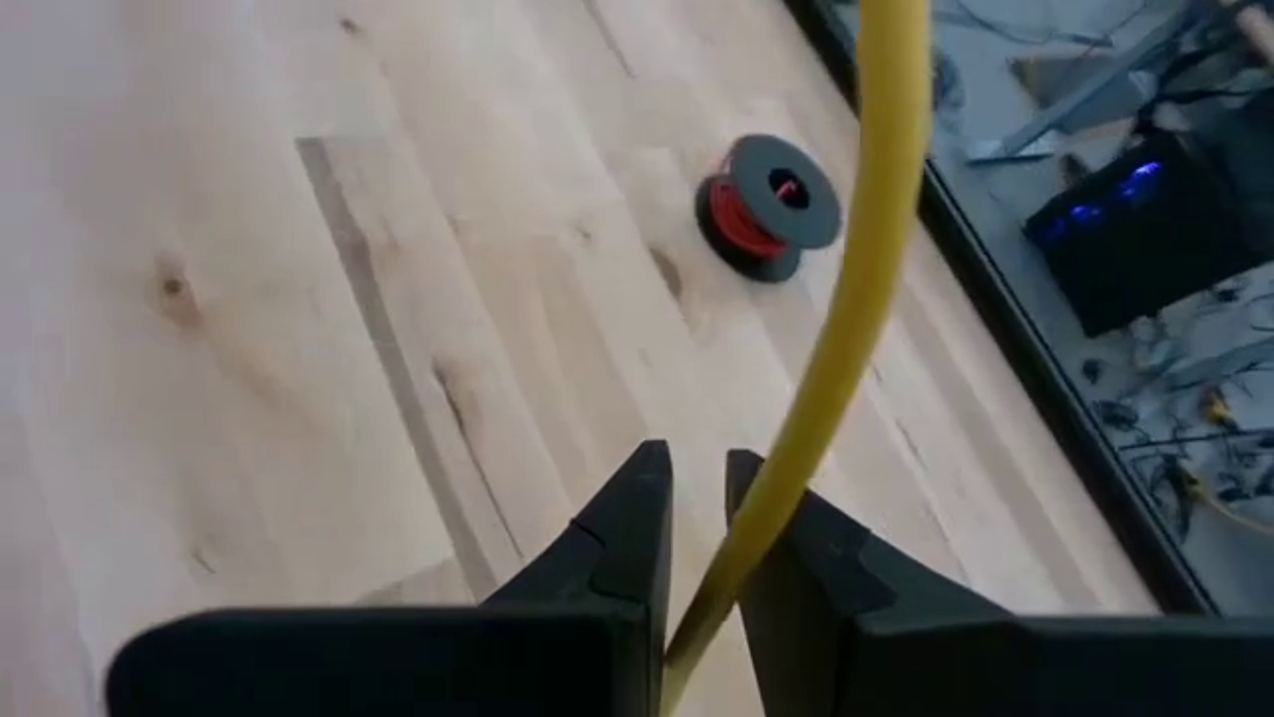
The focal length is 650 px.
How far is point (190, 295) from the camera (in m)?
0.200
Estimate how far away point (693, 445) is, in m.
0.266
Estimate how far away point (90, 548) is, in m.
0.165
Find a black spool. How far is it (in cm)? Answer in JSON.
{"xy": [767, 208], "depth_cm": 30.1}
